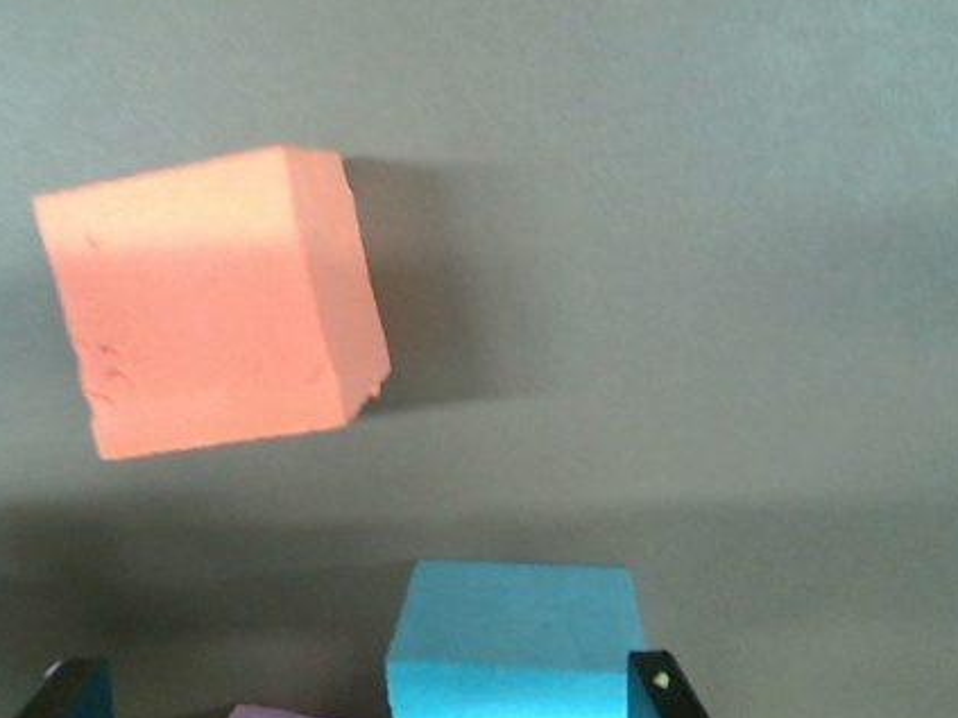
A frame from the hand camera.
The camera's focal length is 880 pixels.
If we want the orange block at (x=223, y=318) and the blue block at (x=508, y=653) less likely to touch, which way should the blue block at (x=508, y=653) be nudged sideways in the picture, left or right?
right

If the image is read out row by row starting from the top, is the blue block at (x=508, y=653) reached before the orange block at (x=223, y=318)?
no

A box must be placed so both the orange block at (x=223, y=318) and the blue block at (x=508, y=653) are to its right in the image. Which one should it sit just beside, the orange block at (x=223, y=318) or the blue block at (x=508, y=653)?
the orange block

